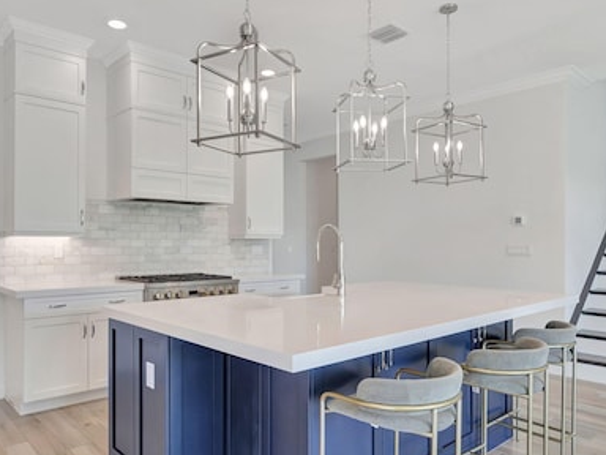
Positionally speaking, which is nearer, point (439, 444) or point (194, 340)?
point (194, 340)

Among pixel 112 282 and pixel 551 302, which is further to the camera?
pixel 112 282

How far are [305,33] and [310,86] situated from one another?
1303mm

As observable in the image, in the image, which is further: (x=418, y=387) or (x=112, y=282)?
(x=112, y=282)

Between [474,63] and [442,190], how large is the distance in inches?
57.6

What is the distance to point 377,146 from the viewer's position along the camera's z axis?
3046 mm

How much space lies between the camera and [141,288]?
3.94 m

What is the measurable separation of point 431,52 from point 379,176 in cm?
216

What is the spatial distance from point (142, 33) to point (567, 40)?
3294mm

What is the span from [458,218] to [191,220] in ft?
9.17

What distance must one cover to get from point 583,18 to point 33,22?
392 centimetres

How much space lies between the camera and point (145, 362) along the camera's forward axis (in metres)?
2.27

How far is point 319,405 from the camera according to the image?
1.94 m

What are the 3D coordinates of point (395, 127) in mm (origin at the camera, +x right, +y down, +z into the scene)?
(1125, -1216, 6320)

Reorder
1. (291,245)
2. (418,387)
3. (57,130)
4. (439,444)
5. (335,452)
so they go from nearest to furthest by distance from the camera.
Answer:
(418,387) < (335,452) < (439,444) < (57,130) < (291,245)

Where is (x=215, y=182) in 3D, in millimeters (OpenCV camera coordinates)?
(-830, -418, 4822)

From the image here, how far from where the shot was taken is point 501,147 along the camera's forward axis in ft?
17.0

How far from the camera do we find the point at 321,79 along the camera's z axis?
507cm

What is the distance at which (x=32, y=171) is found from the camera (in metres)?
3.80

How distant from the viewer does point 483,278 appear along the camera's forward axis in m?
5.23

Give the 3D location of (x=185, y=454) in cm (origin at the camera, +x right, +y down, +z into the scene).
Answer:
(-52, 99, 218)

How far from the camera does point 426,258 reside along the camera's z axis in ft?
18.9

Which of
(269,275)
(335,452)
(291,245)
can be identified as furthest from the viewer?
(291,245)
